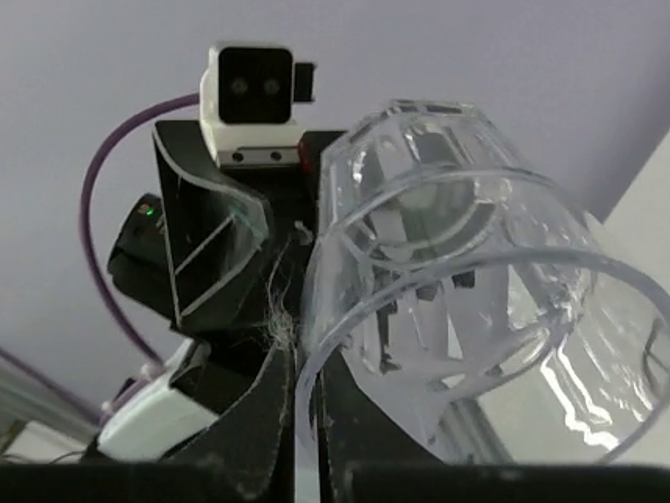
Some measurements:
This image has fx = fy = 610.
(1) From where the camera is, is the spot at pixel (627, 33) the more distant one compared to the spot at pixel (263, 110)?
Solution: yes
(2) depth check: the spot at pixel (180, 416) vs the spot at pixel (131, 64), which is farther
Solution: the spot at pixel (131, 64)
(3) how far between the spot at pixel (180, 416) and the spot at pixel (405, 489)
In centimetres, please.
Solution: ~44.9 cm
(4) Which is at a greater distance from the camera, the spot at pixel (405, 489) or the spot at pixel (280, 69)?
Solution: the spot at pixel (280, 69)
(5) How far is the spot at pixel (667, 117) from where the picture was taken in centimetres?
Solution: ~82.4 cm
